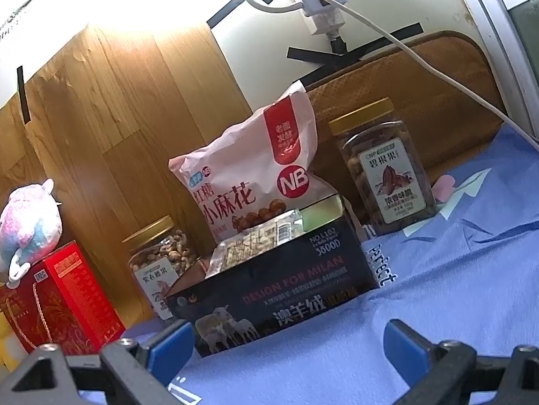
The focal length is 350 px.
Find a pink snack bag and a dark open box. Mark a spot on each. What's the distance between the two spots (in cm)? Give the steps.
Pink snack bag: at (250, 176), depth: about 46.7 cm
Dark open box: at (278, 297), depth: about 32.2 cm
Difference across the image: about 14.7 cm
Depth difference = 46.7 - 32.2 = 14.5 cm
Distance = sqrt(difference across the image^2 + depth difference^2) = sqrt(14.7^2 + 14.5^2) = 20.6 cm
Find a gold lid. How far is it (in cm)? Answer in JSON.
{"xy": [148, 232], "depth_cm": 48.8}
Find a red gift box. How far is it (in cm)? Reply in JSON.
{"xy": [58, 302], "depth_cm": 48.2}
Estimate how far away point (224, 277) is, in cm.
32.0
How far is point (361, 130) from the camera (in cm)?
41.2
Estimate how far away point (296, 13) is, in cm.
45.9
